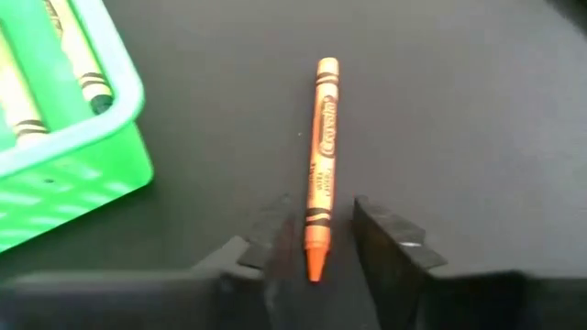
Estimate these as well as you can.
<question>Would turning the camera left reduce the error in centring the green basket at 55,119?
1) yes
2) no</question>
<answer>1</answer>
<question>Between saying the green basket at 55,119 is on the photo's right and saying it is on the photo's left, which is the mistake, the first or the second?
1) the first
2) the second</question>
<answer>1</answer>
